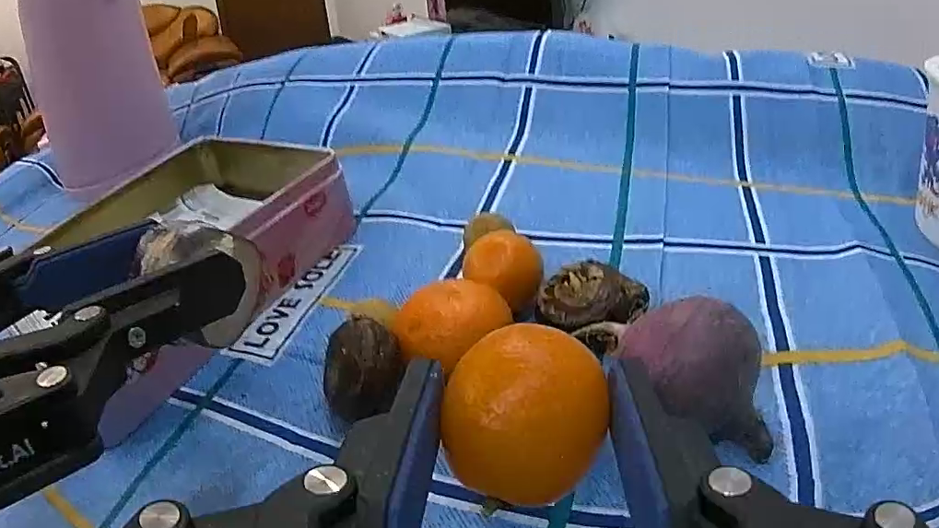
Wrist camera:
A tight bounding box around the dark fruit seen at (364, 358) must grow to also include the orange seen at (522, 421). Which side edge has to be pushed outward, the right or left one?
Right

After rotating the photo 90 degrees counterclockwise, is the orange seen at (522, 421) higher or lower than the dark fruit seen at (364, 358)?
Higher

